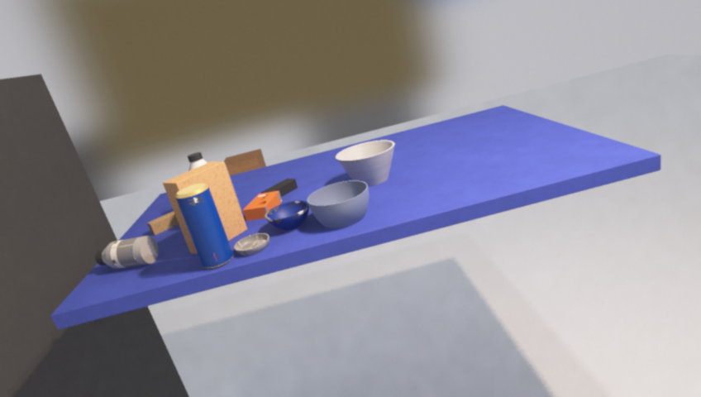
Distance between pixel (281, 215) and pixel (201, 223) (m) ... 0.179
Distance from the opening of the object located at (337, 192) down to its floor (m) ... 0.048
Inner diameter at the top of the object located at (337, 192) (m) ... 0.106
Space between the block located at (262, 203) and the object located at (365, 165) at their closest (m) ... 0.144
